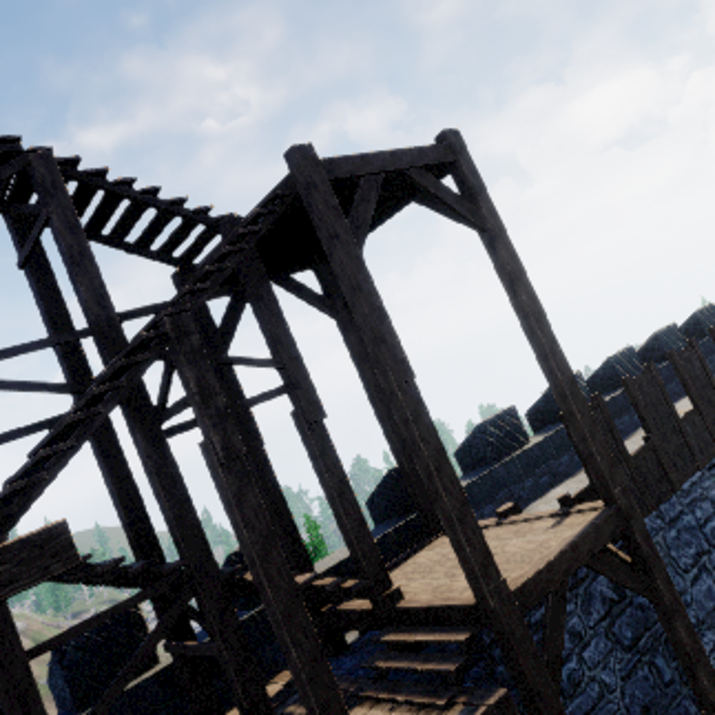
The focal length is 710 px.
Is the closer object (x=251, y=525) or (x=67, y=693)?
(x=251, y=525)

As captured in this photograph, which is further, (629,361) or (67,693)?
(629,361)

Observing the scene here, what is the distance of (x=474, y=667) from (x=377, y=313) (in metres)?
4.80

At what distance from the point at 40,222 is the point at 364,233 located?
166 inches

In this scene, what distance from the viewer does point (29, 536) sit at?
4838 mm

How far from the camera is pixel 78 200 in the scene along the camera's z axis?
992 centimetres

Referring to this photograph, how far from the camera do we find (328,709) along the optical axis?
726cm

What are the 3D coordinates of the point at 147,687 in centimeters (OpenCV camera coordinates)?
(-309, 477, 1026)

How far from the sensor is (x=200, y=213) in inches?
404

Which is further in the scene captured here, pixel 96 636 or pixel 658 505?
pixel 658 505

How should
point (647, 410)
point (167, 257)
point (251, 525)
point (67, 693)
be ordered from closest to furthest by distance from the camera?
point (251, 525)
point (67, 693)
point (167, 257)
point (647, 410)

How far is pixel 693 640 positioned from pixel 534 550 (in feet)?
8.42

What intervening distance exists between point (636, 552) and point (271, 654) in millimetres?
5829

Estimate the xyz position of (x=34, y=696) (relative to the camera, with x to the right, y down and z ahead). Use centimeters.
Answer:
(-331, 344, 713)

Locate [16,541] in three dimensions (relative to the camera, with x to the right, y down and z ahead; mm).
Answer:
(-2362, 1259, 4780)

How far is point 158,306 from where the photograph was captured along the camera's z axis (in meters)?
9.37

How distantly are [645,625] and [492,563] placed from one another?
15.3ft

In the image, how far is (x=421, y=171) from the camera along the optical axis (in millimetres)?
10175

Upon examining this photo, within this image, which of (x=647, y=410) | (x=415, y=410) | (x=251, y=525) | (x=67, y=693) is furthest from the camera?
(x=647, y=410)

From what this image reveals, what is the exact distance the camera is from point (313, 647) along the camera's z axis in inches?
290

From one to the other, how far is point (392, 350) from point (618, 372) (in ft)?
44.4

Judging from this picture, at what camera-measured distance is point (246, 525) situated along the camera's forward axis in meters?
7.33

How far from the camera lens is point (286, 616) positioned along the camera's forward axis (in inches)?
287
